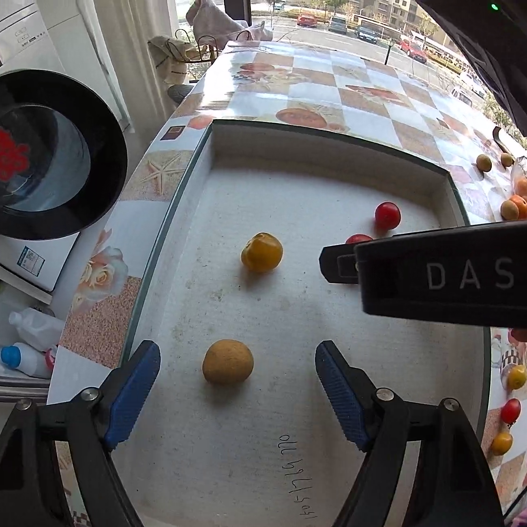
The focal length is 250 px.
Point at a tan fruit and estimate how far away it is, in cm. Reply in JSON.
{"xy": [228, 362], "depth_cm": 11.1}
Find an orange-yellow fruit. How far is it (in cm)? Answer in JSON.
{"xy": [262, 251], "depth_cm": 13.5}
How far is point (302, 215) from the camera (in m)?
0.166
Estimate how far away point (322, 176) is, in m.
0.180
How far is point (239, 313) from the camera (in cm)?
14.2
